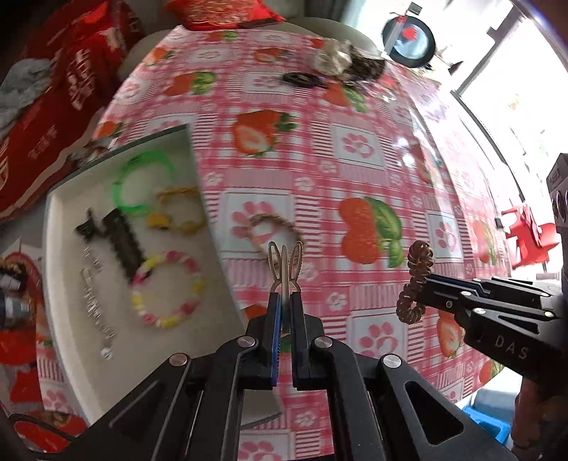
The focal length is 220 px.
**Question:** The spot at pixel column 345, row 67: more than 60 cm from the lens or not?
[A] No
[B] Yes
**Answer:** [A]

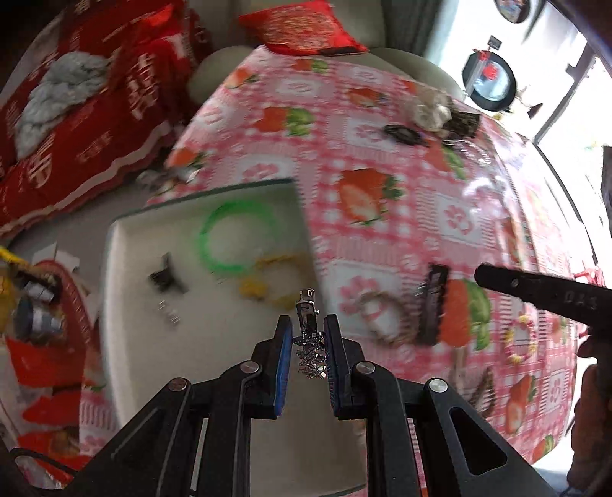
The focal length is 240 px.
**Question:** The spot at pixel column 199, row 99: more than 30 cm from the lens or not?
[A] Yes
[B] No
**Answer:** [A]

